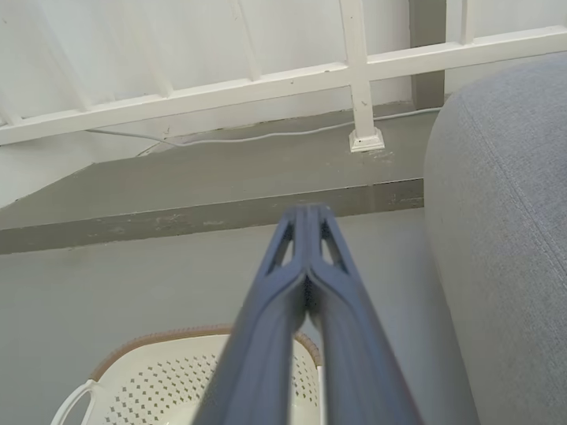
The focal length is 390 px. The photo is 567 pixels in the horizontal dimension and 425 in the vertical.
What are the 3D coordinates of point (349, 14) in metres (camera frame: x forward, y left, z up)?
(0.648, -0.116, 0.347)

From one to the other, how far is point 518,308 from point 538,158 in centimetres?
12.5

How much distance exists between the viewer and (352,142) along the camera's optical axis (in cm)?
82.1

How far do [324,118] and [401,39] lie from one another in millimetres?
264

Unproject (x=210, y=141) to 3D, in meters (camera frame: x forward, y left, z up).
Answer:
(0.999, 0.188, 0.185)

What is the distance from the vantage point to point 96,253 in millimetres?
864

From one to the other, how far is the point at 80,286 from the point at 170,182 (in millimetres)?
281

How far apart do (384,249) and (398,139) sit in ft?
0.847

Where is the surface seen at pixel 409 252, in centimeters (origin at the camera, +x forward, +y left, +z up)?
(67.4, -22.0, -7.0)

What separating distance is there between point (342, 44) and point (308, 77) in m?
0.258

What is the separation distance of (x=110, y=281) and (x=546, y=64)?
80.3cm

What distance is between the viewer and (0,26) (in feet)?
2.603

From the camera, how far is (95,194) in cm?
91.8

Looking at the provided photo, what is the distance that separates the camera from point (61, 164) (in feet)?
3.309

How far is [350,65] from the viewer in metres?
0.705

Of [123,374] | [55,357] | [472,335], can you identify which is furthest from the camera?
[55,357]

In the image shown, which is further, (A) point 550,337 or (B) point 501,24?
(B) point 501,24

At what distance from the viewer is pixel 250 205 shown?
77.7cm

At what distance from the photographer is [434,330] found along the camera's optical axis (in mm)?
562

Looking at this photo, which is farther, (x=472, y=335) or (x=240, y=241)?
(x=240, y=241)

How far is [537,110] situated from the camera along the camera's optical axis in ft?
1.115

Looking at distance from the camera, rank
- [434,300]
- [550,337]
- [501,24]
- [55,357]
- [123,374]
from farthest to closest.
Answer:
[501,24]
[55,357]
[434,300]
[123,374]
[550,337]

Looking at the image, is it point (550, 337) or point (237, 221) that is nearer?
point (550, 337)
